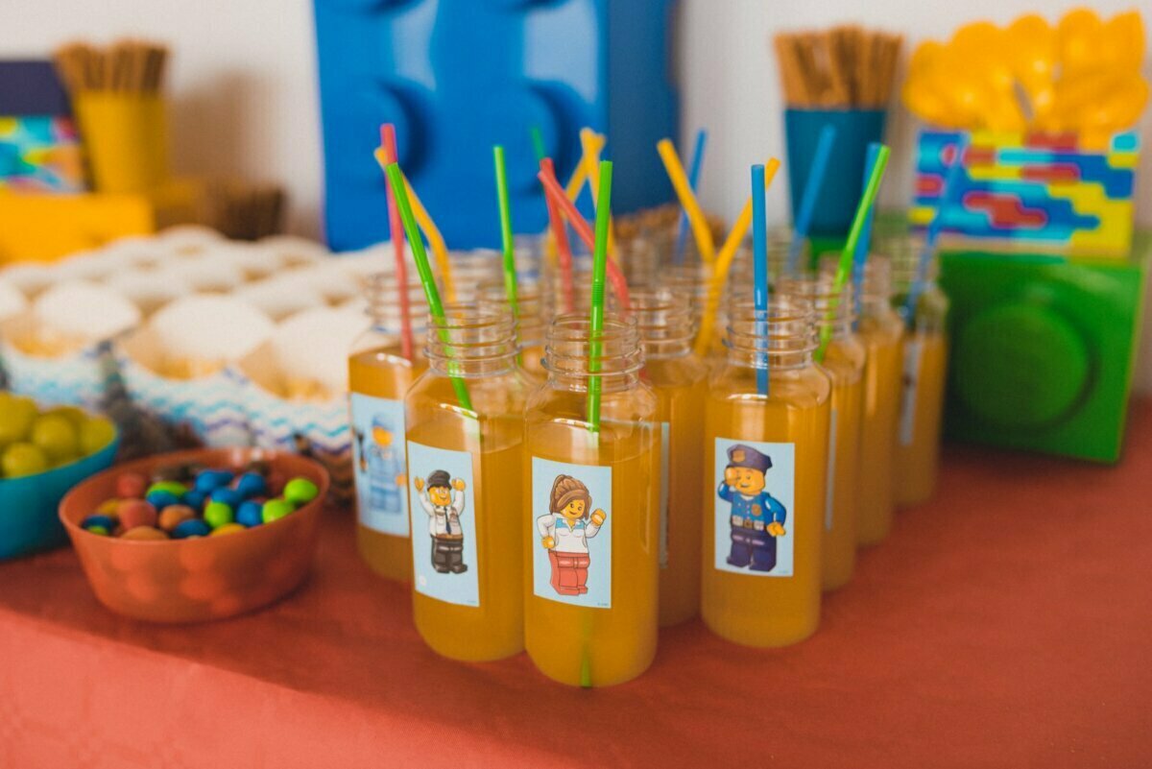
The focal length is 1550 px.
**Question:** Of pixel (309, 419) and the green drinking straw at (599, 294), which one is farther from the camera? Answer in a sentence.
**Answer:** Between the green drinking straw at (599, 294) and pixel (309, 419), the greater distance from the camera belongs to pixel (309, 419).

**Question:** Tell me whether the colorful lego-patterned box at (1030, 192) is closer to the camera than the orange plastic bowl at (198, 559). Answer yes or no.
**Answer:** no

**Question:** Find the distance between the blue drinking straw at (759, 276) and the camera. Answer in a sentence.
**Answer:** The blue drinking straw at (759, 276) sits 62.9 centimetres from the camera.

